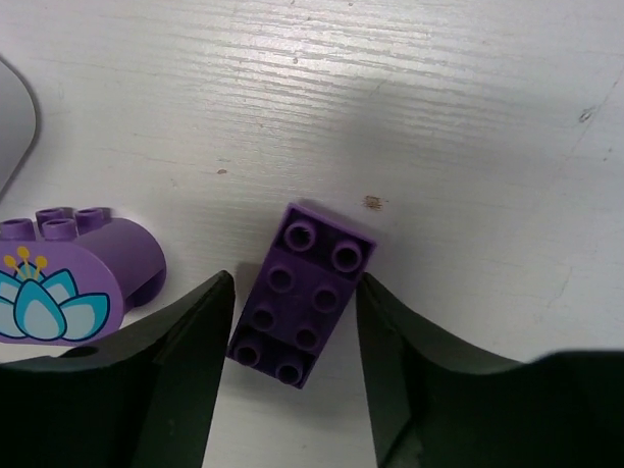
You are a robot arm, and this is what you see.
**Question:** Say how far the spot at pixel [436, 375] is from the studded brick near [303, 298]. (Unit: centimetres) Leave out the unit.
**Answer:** 7.8

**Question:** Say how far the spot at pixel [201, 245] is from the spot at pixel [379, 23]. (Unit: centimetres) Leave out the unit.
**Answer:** 10.0

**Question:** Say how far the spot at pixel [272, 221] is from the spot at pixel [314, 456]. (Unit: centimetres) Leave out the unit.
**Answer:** 10.9

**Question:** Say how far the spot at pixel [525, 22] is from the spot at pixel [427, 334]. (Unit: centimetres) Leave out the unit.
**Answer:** 10.2

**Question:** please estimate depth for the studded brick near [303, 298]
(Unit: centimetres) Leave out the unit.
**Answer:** 13.5

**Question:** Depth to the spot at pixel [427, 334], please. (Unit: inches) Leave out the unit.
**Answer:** 3.5

